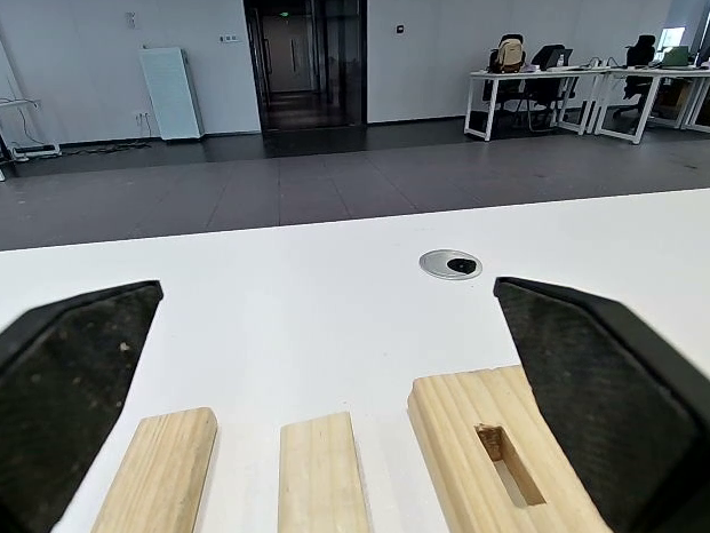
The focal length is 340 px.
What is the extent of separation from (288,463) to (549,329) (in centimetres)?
14.3

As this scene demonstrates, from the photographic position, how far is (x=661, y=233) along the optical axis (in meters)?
0.433

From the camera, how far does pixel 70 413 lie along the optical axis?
6.1cm

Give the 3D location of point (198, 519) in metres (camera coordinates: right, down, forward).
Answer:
(-0.073, 0.119, 0.157)

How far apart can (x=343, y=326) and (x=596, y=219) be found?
40.3 centimetres

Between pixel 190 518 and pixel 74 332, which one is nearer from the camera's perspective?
pixel 74 332

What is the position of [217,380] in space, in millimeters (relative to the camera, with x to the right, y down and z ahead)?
(-95, 79, 236)

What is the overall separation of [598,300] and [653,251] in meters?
0.435

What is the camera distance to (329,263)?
385mm

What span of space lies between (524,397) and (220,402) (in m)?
0.182

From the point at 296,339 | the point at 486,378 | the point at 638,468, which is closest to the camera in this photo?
the point at 638,468

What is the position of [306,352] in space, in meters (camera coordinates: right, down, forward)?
(-0.037, 0.066, 0.260)

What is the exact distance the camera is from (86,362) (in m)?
0.067

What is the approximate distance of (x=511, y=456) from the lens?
0.162m

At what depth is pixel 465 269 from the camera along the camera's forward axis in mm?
365

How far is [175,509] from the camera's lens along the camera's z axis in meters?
0.141

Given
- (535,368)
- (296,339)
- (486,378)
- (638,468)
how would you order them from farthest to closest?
(296,339), (486,378), (535,368), (638,468)

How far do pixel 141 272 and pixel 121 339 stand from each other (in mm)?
353

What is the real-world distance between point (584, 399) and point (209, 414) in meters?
0.184

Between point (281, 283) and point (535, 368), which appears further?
point (281, 283)

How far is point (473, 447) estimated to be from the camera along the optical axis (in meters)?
0.161

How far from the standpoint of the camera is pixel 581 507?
0.138 meters

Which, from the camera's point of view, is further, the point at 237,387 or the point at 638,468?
the point at 237,387
